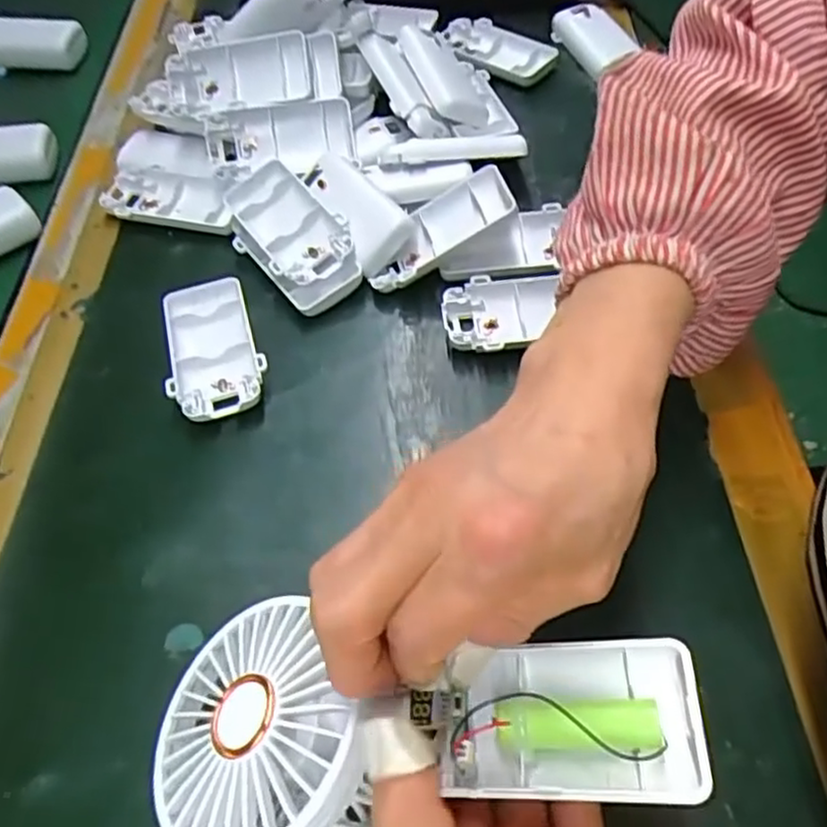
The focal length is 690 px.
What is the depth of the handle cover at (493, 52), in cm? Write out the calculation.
Opposite edges: (446, 27), (550, 71)
Real span ~ 8.7 cm
Apparent span = sqrt((550 - 446)**2 + (71 - 27)**2) = 113 px
Depth = focal length * real span / apparent span = 690 * 8.7 / 113 = 53.1 cm
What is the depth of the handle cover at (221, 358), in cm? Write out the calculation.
Opposite edges: (215, 280), (214, 419)
Real span ~ 7.7 cm
Apparent span = sqrt((215 - 214)**2 + (419 - 280)**2) = 139 px
Depth = focal length * real span / apparent span = 690 * 7.7 / 139 = 38.2 cm
